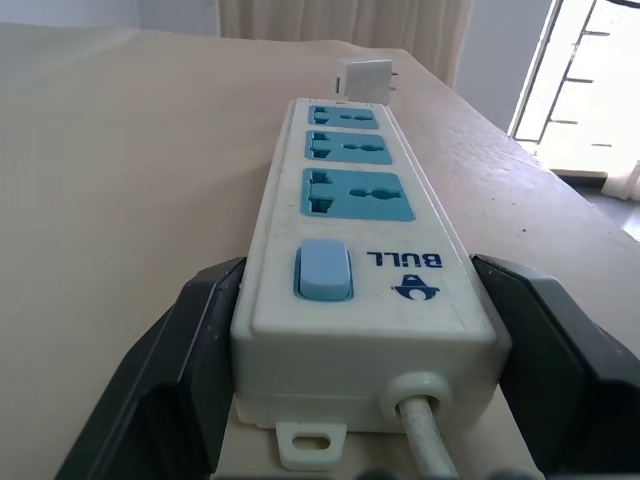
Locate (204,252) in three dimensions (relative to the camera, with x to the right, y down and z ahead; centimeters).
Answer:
(-4.5, 0.4, 15.1)

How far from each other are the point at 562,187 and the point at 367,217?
0.546 feet

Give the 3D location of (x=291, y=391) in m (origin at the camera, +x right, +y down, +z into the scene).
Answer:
(-0.006, 0.032, 0.084)

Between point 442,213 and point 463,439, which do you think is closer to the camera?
point 463,439

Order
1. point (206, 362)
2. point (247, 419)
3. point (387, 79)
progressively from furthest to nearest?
point (387, 79)
point (247, 419)
point (206, 362)

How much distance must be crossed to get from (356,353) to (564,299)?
0.134 ft

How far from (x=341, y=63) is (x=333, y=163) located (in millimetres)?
168

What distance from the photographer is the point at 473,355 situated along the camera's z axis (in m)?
0.079

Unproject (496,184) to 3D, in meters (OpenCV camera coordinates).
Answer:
(0.098, -0.031, 0.219)

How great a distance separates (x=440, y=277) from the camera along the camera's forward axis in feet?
0.303

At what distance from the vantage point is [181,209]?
0.573ft

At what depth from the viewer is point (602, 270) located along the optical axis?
0.157 m

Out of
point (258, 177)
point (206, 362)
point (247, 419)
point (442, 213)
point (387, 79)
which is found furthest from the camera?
point (387, 79)

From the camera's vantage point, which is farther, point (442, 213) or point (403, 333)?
point (442, 213)

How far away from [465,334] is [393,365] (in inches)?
0.61

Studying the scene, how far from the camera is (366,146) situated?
0.546 ft

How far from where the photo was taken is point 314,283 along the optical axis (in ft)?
0.274

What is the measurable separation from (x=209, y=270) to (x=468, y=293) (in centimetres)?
6.0

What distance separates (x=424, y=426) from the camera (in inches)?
3.04

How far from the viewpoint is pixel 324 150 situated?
0.517ft

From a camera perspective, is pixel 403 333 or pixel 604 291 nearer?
pixel 403 333

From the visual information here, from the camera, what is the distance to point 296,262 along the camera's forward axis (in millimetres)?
94

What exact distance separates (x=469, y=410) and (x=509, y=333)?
21mm
